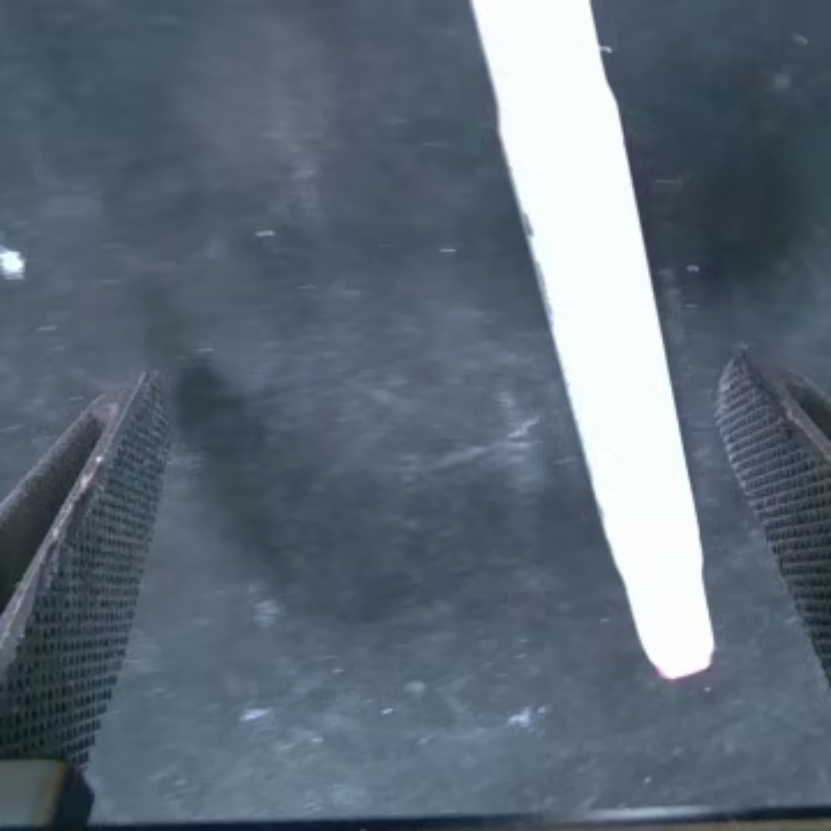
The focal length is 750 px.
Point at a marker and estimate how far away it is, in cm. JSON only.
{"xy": [596, 324], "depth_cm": 13.6}
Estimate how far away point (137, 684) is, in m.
0.161
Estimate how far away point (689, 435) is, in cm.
14.9
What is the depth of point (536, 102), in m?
0.120
